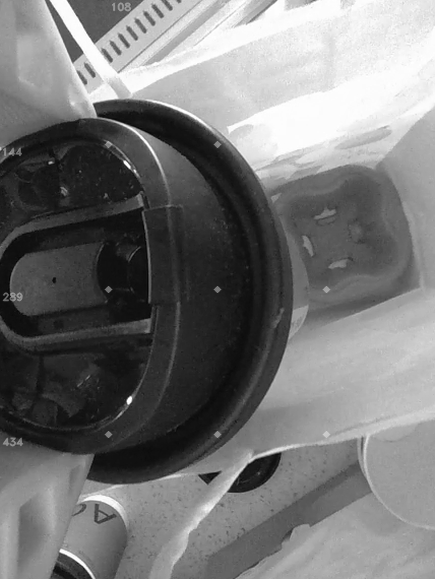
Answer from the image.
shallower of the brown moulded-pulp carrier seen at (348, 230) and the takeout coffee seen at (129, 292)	The takeout coffee.
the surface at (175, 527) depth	397 millimetres.
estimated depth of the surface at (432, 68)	162 millimetres.
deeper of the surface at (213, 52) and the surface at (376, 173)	The surface at (376, 173).
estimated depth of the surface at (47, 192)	82 millimetres.
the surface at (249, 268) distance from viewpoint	82 millimetres.
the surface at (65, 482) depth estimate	76 millimetres.
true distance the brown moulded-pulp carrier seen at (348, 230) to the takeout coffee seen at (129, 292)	315 millimetres.
